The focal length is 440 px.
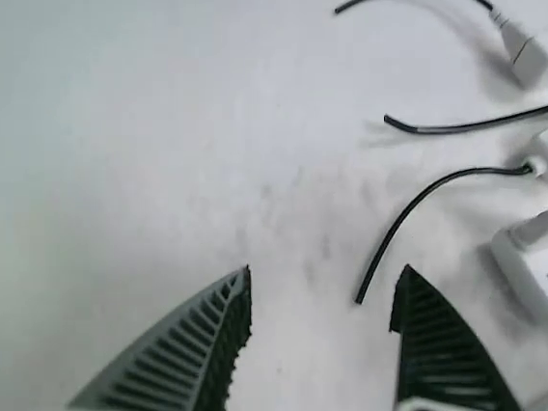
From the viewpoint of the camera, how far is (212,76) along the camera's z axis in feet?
0.834

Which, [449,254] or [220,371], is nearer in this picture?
[220,371]

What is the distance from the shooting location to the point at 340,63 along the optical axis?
0.815 ft

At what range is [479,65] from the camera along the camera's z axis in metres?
0.240

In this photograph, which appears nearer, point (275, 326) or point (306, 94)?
point (275, 326)

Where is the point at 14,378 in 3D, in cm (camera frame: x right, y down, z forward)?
(-11.3, 7.5, 19.2)

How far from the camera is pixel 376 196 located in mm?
218

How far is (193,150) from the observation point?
0.235 metres

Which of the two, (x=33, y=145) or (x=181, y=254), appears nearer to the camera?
(x=181, y=254)

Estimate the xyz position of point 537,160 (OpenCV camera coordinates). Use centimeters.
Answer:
(12.7, -2.2, 21.4)

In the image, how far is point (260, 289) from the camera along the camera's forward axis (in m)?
0.202

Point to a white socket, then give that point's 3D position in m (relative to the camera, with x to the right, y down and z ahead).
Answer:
(545,272), at (0.114, 0.028, 0.188)

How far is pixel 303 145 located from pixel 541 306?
130mm

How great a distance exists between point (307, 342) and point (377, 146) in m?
0.106

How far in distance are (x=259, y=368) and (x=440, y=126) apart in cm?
15.1

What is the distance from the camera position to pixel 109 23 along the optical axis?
0.895 ft

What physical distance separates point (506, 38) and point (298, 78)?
11.6 centimetres

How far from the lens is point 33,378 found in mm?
192
